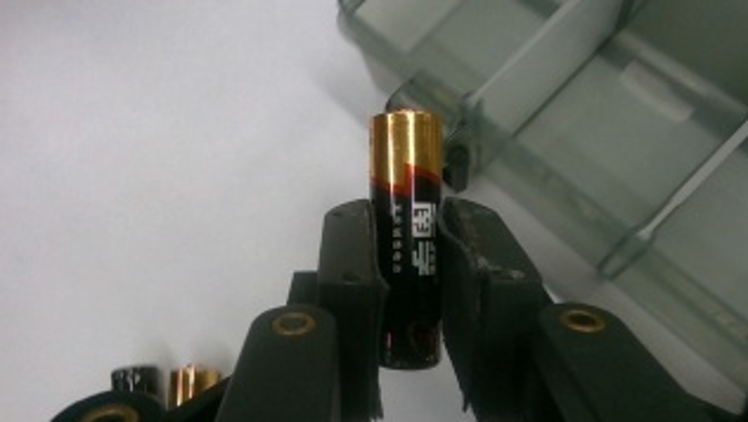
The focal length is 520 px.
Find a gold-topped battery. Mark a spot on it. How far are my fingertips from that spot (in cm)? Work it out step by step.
Where the fingertips would meet: at (409, 285), depth ≈ 11.2 cm
Gold-topped battery: at (405, 131), depth ≈ 10.0 cm
Forward = object depth - fingertip depth = 10.0 - 11.2 = -1.2 cm
Right of the fingertips ≈ -0.2 cm
Down from the fingertips ≈ -3.0 cm
Straight-line distance = √(forward² + right² + down²) = √((-1.2)² + (-0.2)² + (-3.0)²) = 3.2 cm
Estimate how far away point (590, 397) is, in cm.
5.9
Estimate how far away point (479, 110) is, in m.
0.121
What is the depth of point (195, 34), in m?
0.197
